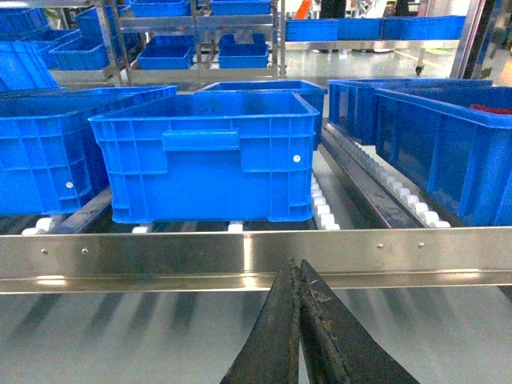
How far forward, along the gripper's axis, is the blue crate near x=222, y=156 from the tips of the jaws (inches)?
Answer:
13.3 inches
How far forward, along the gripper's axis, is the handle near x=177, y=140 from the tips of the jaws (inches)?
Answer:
13.0 inches
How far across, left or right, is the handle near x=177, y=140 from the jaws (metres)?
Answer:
left 0.129 metres
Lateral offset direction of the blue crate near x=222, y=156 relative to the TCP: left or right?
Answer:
left
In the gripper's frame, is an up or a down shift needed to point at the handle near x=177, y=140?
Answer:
down
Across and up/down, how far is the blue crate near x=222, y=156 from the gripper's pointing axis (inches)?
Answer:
left 2.8 inches / down 4.0 inches
